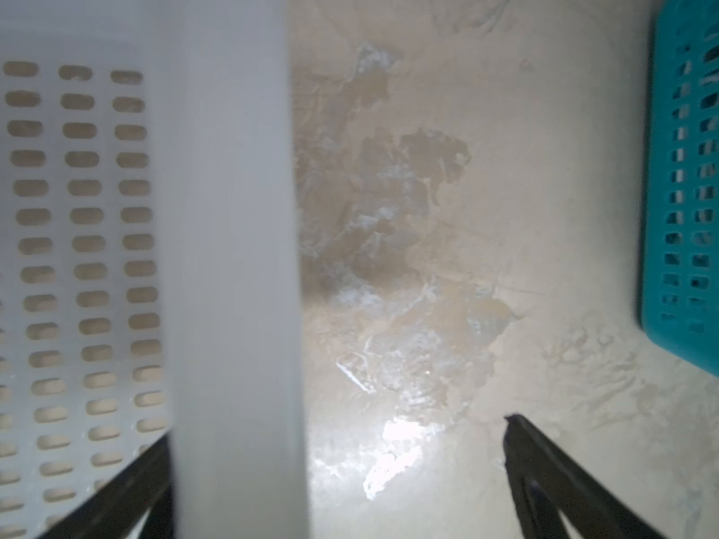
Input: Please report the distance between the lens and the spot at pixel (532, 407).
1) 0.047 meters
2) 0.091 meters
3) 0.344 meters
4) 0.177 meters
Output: 4
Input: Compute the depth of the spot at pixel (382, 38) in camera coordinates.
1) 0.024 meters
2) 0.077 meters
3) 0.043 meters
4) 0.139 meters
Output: 4
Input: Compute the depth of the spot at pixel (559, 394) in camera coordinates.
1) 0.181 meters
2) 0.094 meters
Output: 1
